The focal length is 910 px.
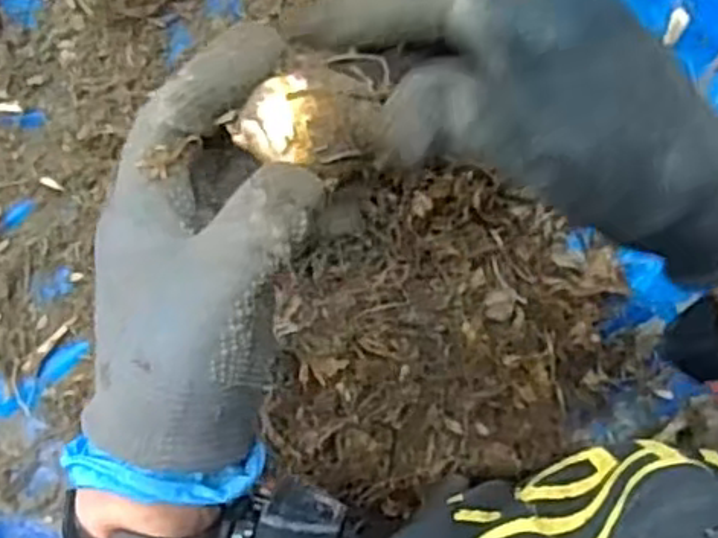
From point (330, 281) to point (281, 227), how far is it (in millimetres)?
162

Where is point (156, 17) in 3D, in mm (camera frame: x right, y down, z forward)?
(-111, -138, 497)

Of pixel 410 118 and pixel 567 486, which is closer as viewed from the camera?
pixel 410 118

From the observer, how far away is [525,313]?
46.1 centimetres

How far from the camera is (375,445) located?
449 millimetres

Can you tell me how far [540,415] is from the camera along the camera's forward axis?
471 millimetres

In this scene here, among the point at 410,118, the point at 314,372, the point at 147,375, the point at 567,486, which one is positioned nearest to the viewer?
the point at 410,118

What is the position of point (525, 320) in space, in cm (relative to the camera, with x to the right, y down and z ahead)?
(8.3, 2.6, 46.1)

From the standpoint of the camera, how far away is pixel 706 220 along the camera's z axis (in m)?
0.28

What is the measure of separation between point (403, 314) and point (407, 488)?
0.291ft

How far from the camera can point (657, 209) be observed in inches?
11.10

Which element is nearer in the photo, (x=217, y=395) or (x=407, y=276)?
(x=217, y=395)

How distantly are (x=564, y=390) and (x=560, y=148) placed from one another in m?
0.23

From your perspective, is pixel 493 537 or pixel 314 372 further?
pixel 314 372

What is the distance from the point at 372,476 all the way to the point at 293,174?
218mm

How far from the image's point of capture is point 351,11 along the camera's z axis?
0.29 meters

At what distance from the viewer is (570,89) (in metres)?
0.28

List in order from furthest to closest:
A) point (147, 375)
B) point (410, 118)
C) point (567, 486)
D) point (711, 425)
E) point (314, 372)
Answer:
point (711, 425) → point (314, 372) → point (567, 486) → point (147, 375) → point (410, 118)

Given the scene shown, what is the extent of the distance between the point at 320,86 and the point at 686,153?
112mm

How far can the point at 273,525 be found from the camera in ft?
1.04

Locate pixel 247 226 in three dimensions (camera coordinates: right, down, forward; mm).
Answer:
(-35, -13, 283)

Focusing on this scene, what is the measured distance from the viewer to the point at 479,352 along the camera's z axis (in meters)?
0.45

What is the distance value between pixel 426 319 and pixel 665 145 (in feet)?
0.64
